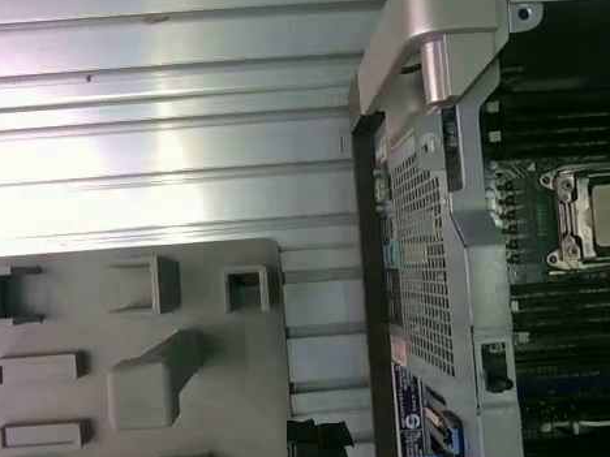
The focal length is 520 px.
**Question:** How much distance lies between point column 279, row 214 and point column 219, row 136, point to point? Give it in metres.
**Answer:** 0.072 m

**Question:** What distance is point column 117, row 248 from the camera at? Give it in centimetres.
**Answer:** 36.1 cm

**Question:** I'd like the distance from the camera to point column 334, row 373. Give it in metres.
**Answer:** 0.369 m

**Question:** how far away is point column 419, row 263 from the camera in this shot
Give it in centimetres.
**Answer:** 28.0 cm

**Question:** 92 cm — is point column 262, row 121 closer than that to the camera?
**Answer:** yes

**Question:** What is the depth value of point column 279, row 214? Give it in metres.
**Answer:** 0.375 m

